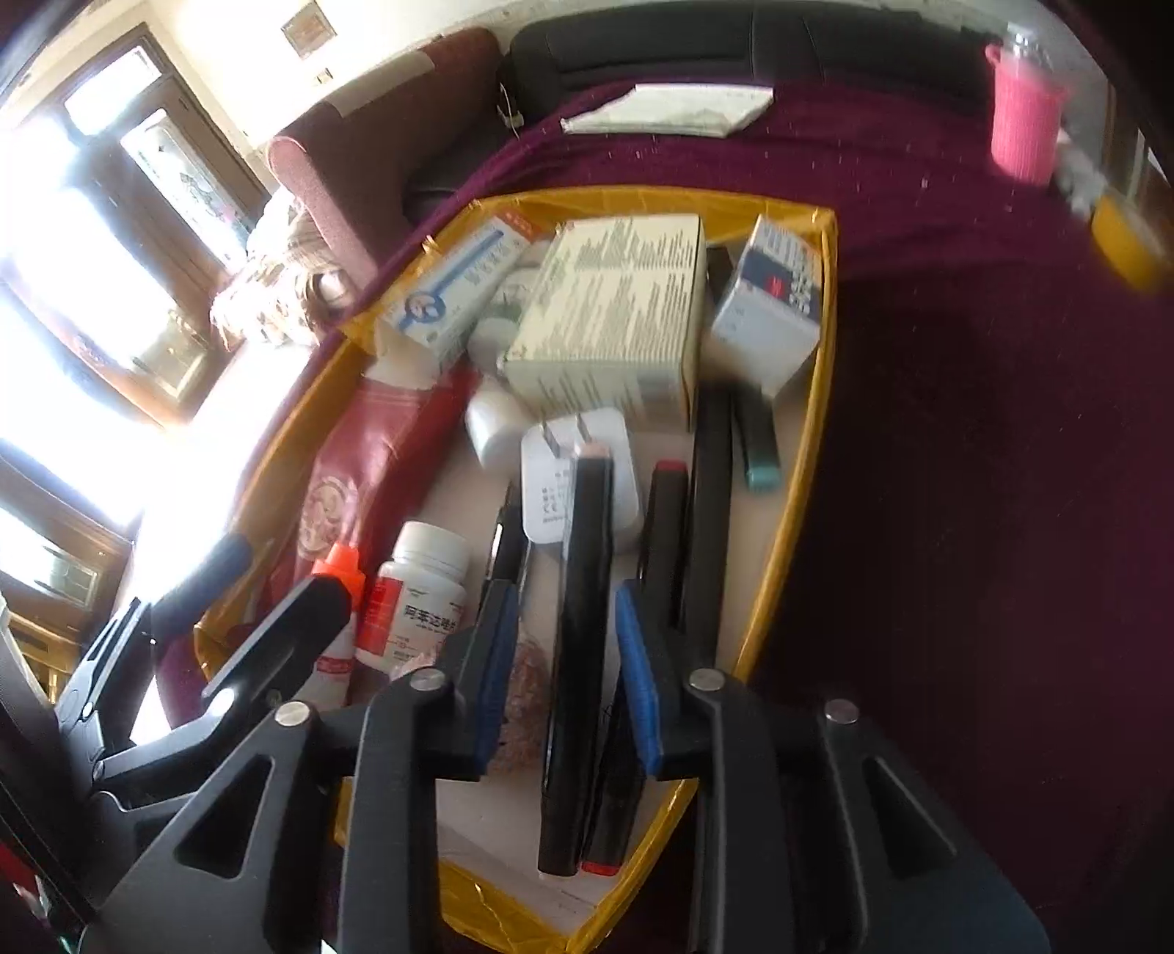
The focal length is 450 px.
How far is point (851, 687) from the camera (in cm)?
11.8
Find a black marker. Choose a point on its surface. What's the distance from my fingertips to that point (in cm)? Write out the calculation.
Where the fingertips would meet: at (567, 607), depth ≈ 12.9 cm
Black marker: at (579, 660), depth ≈ 11.4 cm
Ahead = object depth - fingertip depth = 11.4 - 12.9 = -1.5 cm
Right of the fingertips ≈ 0.3 cm
Down from the fingertips ≈ 1.1 cm
Distance = sqrt(ahead^2 + right^2 + down^2) = sqrt((-1.5)^2 + 0.3^2 + 1.1^2) = 1.9 cm
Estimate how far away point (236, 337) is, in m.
1.901
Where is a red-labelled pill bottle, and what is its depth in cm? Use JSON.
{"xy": [414, 595], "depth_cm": 14.8}
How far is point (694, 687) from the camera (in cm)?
7.5
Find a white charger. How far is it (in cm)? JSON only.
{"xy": [573, 478], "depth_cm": 13.5}
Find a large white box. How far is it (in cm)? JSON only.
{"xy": [608, 315], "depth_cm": 16.5}
